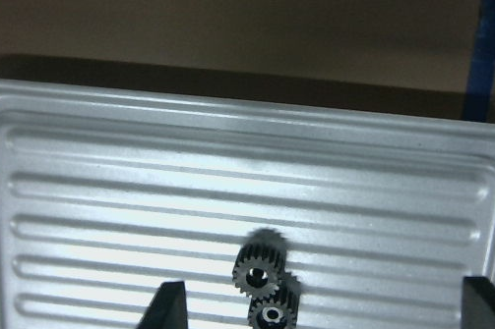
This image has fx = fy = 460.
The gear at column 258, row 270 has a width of 20 millimetres.
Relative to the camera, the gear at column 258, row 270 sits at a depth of 200 millimetres.
